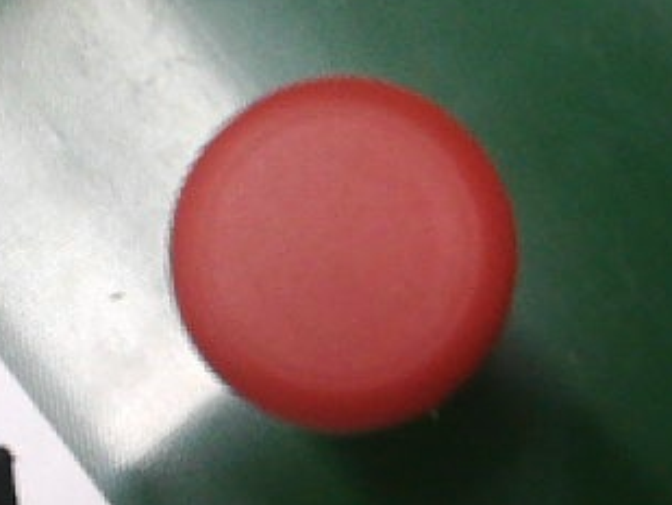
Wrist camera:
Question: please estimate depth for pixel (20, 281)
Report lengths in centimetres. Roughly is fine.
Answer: 19

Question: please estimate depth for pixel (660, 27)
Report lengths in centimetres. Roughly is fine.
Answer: 19

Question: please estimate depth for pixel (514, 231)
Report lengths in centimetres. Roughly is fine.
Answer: 10

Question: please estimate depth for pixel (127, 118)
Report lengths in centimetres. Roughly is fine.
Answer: 20

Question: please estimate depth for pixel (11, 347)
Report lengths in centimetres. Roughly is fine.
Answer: 19

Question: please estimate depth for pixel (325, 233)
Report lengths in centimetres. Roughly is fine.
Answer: 10

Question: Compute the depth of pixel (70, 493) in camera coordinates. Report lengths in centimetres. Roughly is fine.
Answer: 26

